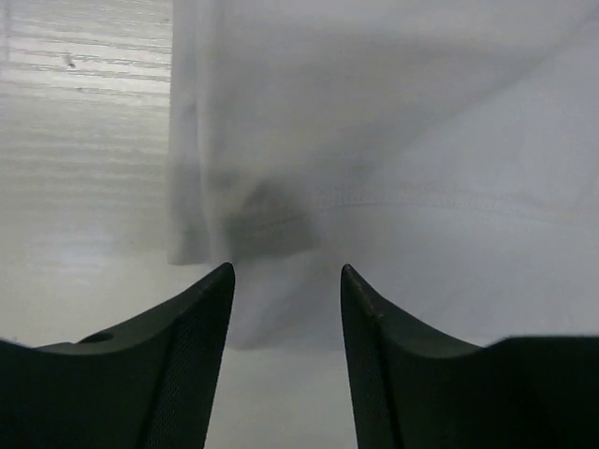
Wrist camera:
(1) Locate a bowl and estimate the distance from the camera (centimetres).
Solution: not found
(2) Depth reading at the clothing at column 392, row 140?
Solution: roughly 16.3 centimeters
